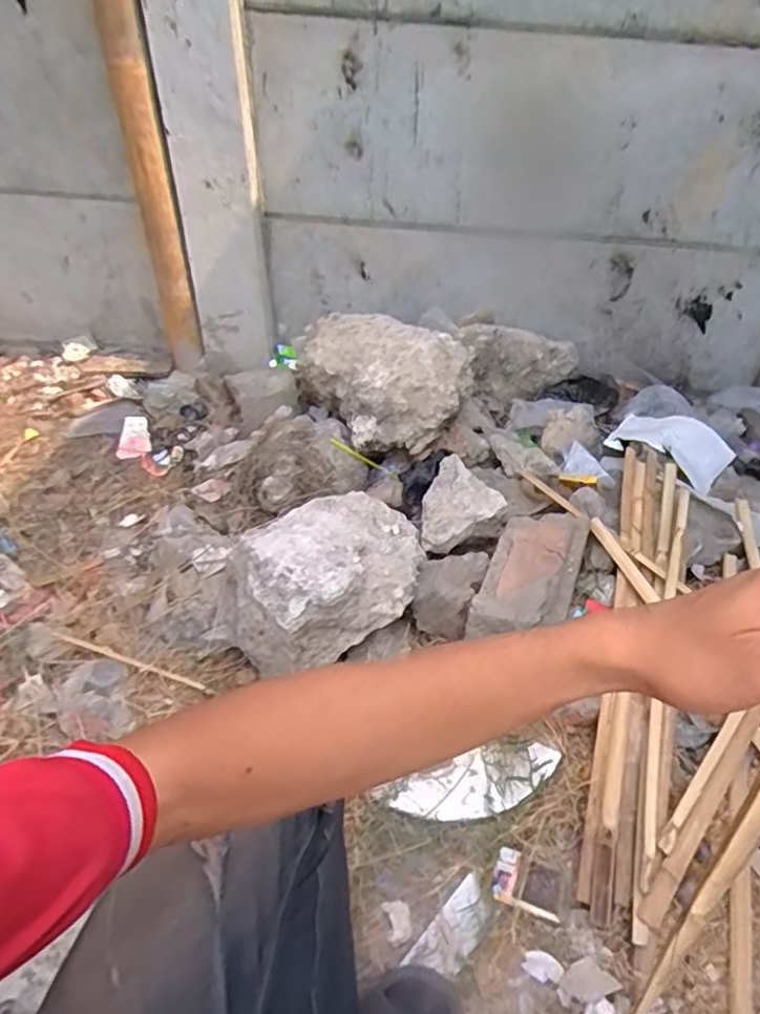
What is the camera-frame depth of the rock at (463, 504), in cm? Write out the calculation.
Edge pixels: (481, 480), (422, 547)
Real span across the line of sight ≈ 17.3 cm
Span in the image = √((481 − 422)² + (547 − 480)²) = 89 px
Focal length ≈ 630 px
Depth = focal length × real span ÷ span in the image = 630 × 17.3 ÷ 89 = 122.5 cm
